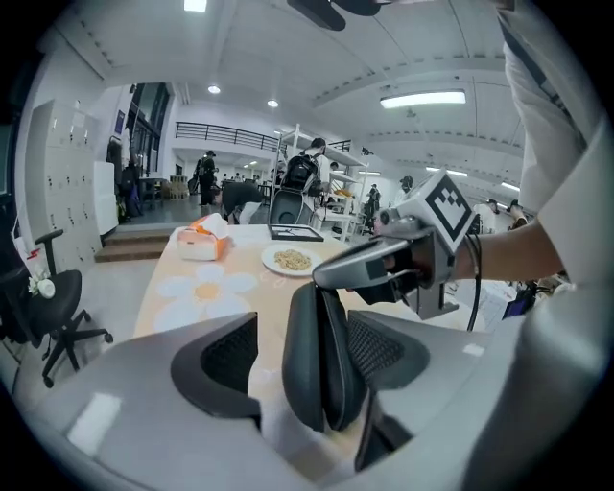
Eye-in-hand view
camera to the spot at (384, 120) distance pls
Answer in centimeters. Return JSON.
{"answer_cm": 228.8}
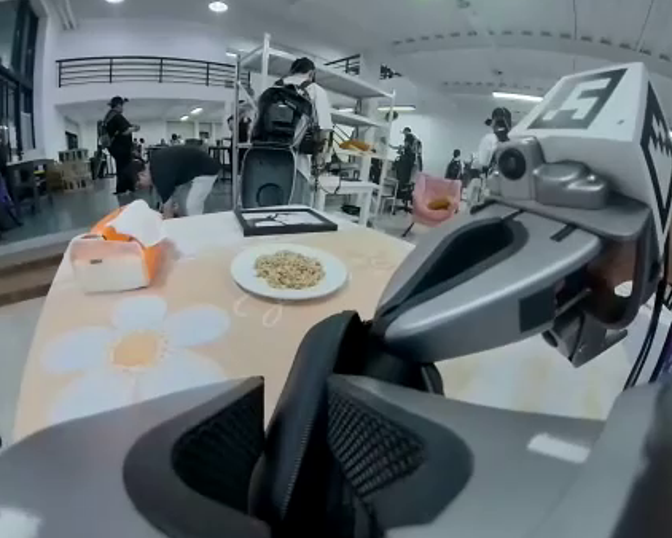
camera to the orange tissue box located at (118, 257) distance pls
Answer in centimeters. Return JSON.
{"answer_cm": 20.0}
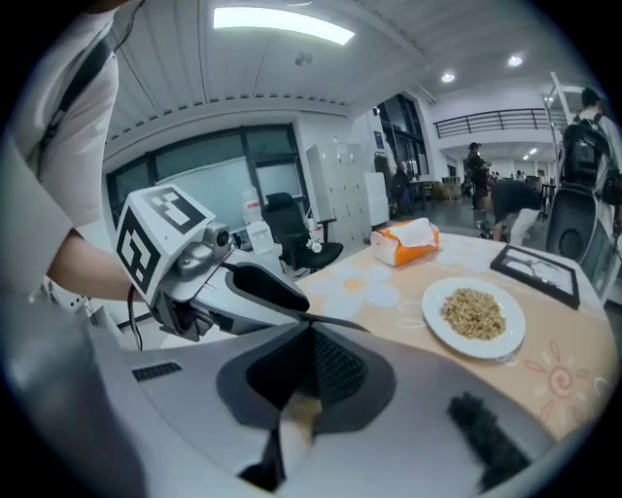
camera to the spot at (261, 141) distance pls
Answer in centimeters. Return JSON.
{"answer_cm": 223.6}
